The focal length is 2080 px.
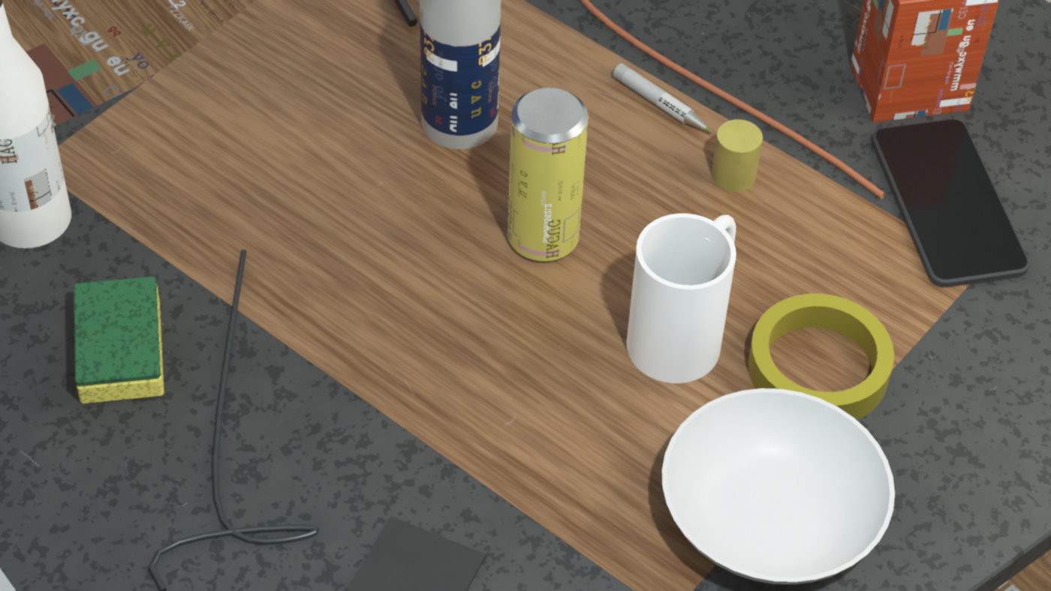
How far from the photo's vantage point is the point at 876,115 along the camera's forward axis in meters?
1.620

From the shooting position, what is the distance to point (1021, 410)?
1.453 meters

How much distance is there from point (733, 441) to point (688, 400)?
5.4 cm

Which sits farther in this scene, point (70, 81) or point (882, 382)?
point (70, 81)

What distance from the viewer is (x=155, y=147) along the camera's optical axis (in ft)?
5.211

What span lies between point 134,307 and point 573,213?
317mm

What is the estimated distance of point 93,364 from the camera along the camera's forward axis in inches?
56.03

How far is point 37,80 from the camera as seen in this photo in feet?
4.685

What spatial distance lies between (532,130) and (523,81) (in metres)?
0.226

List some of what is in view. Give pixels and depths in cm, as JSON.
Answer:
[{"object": "bowl", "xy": [778, 486], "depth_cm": 140.2}]

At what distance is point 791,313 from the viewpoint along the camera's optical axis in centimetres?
147.4

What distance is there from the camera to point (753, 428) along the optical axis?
1.416m

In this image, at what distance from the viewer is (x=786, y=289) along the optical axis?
4.977ft

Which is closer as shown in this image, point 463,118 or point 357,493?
point 357,493

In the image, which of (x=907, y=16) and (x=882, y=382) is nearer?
(x=882, y=382)

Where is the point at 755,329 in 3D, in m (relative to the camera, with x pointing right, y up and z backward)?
(0.161, -0.024, -1.461)

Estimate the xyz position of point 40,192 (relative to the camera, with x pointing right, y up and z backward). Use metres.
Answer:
(-0.346, 0.074, -1.485)

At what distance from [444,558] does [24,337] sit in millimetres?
350
